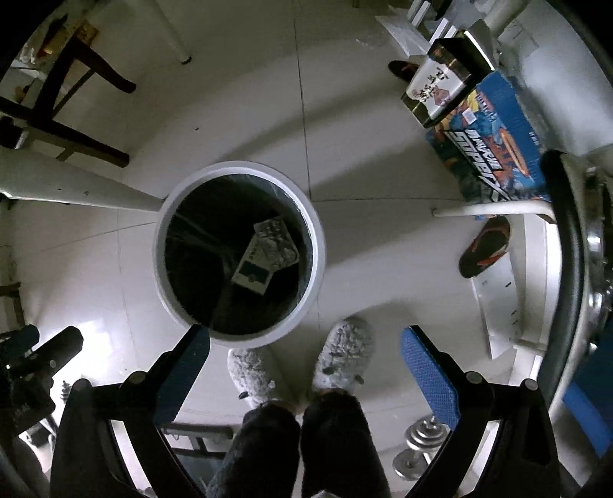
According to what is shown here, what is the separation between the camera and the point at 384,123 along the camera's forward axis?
1.773ft

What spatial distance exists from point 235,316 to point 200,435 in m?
0.57

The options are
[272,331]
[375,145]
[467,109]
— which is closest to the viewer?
[272,331]

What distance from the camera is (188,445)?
0.58 meters

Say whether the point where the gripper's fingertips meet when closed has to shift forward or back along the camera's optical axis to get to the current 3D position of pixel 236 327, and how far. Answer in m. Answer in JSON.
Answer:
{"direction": "forward", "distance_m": 0.207}

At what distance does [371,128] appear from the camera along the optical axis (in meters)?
0.54

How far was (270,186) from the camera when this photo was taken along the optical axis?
1.031ft

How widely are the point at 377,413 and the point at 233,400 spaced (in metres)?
0.43

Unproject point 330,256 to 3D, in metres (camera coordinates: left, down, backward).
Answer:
(-0.058, -0.009, -0.559)

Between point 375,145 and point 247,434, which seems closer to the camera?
point 247,434

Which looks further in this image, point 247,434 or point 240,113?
point 240,113

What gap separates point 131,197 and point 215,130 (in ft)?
0.98

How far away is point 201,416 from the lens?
0.59 meters

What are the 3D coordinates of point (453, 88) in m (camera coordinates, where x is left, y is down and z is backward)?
(-0.326, -0.378, -0.339)

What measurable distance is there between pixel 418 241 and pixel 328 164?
298 mm

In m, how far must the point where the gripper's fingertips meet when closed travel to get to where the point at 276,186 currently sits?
0.22

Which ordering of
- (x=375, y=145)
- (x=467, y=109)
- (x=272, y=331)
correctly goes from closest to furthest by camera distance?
(x=272, y=331)
(x=467, y=109)
(x=375, y=145)

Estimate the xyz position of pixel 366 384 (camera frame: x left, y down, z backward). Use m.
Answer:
(-0.167, 0.338, -0.570)

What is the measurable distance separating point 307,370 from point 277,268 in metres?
0.29

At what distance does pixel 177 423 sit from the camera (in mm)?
595

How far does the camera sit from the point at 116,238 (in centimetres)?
57.5

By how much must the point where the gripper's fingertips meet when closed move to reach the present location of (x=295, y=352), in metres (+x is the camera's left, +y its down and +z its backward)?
(0.026, 0.194, -0.438)

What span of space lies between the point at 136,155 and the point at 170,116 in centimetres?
16.5

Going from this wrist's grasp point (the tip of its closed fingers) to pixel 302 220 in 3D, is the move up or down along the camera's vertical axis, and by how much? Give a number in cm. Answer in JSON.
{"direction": "up", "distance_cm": 9.1}

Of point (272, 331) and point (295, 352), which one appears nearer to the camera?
point (272, 331)

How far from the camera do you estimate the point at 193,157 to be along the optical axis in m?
0.56

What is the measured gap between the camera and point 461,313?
556mm
